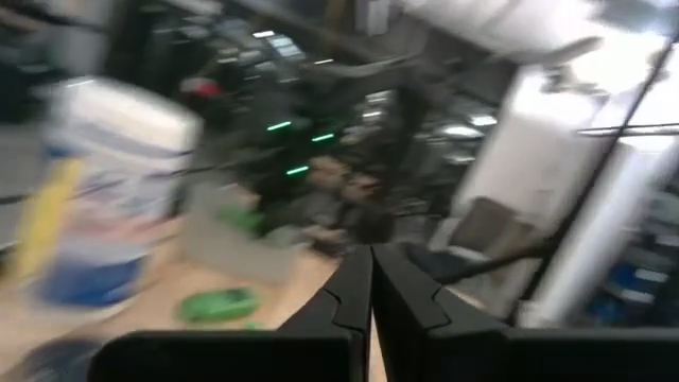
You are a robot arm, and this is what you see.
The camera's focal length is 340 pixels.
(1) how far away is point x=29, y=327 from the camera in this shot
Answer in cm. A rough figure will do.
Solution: ~30cm.
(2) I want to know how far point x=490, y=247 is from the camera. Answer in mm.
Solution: ~2627mm.
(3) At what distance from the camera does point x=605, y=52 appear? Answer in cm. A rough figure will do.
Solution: ~274cm.
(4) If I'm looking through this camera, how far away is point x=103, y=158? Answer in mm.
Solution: ~280mm.
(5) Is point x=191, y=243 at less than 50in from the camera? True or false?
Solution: True.
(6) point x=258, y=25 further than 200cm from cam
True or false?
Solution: True.
